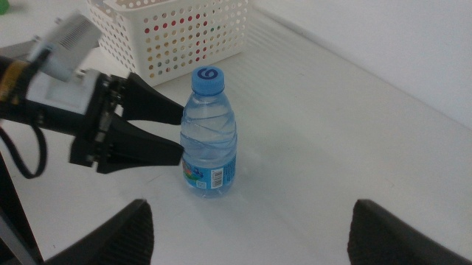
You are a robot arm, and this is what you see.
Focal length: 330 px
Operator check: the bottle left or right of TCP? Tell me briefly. The bottle? left.
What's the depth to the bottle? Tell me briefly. Depth: 331 millimeters.
